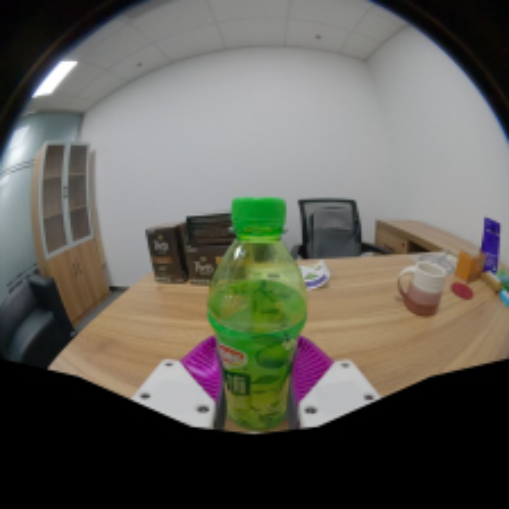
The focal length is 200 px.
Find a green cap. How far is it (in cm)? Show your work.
Location: (257, 219)
Edges: (232, 219), (285, 219)
Apparent size = 285 - 232 = 53 px
True size ≈ 2.4 cm
Depth = focal length × true size / apparent size = 200 × 2.4 / 53 = 9.1 cm
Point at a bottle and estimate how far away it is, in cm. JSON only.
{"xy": [255, 319], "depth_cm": 8.2}
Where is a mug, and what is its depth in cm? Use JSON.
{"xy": [423, 282], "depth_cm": 24.2}
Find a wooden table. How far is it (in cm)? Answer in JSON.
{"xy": [137, 341], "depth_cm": 26.1}
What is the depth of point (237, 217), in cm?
8.9
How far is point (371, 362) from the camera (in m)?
0.20
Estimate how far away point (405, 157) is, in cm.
116.5
